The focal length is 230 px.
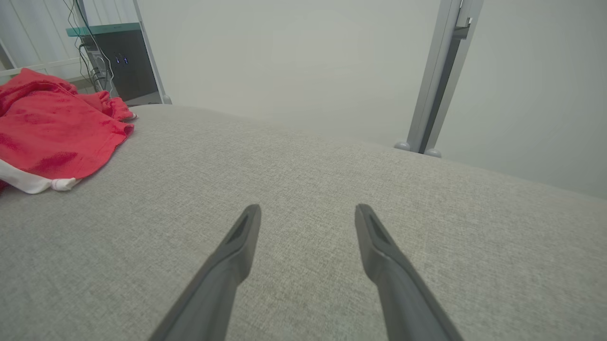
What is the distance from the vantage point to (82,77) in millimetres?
1949

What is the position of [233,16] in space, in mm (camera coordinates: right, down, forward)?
(-195, -476, 641)

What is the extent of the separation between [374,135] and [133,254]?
58.3 centimetres

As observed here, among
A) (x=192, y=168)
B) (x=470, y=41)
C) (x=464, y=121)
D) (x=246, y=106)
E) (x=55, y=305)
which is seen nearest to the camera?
(x=55, y=305)

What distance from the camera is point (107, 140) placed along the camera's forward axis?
273 mm

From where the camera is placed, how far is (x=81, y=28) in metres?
1.326

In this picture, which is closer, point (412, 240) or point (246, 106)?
point (412, 240)

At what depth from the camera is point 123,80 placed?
5.136ft

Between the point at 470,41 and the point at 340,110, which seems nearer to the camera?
the point at 470,41

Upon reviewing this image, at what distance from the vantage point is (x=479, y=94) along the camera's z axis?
0.457 metres

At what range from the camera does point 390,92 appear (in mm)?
542

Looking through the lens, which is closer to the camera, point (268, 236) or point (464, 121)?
point (268, 236)

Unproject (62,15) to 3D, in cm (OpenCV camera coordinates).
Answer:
(-192.9, -138.0, 174.1)

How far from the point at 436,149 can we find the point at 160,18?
957 mm

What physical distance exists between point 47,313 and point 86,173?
14.6cm

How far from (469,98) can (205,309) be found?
0.588 m

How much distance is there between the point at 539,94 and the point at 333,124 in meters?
0.428

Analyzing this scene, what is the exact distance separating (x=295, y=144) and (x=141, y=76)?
1950mm

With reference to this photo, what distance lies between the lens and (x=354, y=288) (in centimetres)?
12.3

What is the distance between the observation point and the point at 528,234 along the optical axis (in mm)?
159

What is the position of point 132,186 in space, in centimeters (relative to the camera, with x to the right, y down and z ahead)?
(-15.0, -0.1, 20.3)

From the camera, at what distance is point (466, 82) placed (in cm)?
45.8

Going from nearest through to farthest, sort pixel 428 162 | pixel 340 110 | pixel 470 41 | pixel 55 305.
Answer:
pixel 55 305 < pixel 428 162 < pixel 470 41 < pixel 340 110
